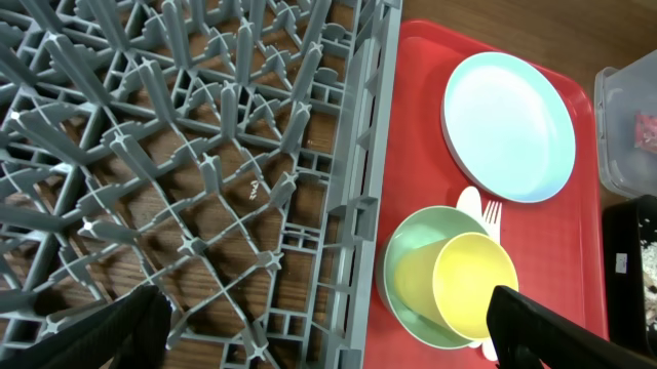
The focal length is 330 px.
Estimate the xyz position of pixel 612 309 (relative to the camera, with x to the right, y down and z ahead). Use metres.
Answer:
(0.323, 0.141, 0.375)

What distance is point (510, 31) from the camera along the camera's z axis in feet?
1.476

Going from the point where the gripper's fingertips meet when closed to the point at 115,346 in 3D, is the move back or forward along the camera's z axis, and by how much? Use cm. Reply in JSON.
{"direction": "back", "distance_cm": 2.2}

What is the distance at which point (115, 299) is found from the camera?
0.826 ft

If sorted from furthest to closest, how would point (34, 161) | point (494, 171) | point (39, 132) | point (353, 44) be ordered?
1. point (494, 171)
2. point (353, 44)
3. point (34, 161)
4. point (39, 132)

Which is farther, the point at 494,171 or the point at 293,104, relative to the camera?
the point at 494,171

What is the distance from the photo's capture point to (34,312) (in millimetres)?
235

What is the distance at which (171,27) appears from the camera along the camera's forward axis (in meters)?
0.242

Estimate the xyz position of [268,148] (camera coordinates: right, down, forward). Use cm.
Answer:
(-5.5, -3.4, 30.5)

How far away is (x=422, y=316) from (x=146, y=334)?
24.6 centimetres

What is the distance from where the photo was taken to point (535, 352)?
7.4 cm

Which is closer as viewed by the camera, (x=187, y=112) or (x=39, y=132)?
(x=39, y=132)

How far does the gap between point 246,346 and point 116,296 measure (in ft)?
0.358

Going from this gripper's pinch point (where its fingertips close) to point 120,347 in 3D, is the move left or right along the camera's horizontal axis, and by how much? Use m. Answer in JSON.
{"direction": "left", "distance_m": 0.047}

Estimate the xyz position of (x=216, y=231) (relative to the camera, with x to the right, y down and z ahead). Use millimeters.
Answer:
(-96, 39, 282)

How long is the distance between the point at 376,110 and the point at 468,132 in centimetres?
18.5

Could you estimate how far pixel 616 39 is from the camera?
1.679ft

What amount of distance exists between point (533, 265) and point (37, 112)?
45.6 centimetres

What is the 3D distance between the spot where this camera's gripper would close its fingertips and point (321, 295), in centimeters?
20.4

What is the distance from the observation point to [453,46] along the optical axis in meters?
0.405

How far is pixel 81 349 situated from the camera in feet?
0.209

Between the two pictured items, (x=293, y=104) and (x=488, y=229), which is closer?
(x=293, y=104)

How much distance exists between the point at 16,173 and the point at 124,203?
0.068 metres

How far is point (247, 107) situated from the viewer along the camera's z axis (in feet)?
0.990

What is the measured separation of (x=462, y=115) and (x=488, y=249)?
0.603 ft

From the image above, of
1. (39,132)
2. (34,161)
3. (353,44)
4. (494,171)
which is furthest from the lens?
(494,171)

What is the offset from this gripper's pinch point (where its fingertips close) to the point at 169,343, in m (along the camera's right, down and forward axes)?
(-0.109, 0.076, 0.133)
